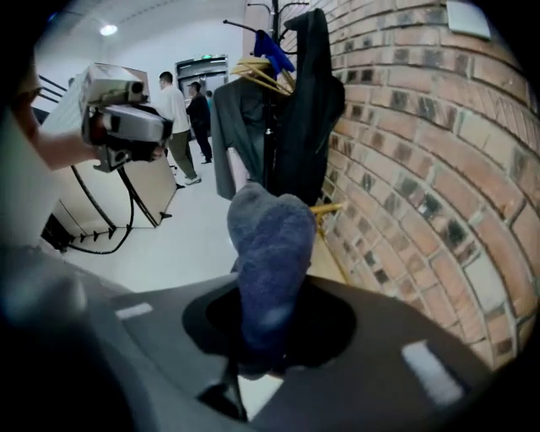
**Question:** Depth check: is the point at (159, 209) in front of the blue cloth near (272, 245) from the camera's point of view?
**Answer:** No.

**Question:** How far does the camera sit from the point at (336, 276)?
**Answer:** 37.8 centimetres.

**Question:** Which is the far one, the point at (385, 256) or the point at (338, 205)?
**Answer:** The point at (338, 205).

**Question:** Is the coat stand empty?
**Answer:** No, clothes hang on it.

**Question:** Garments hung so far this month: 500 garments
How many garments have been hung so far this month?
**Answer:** 500 garments

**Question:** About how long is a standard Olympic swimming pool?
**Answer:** A standard Olympic swimming pool is 50 metres long.

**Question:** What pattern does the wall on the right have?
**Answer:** Rows of bricks with pale joints.

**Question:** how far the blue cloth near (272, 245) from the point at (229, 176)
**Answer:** 53.0 centimetres.

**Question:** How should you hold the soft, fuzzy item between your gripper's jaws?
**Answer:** Gently but firmly, so it doesn't slip.

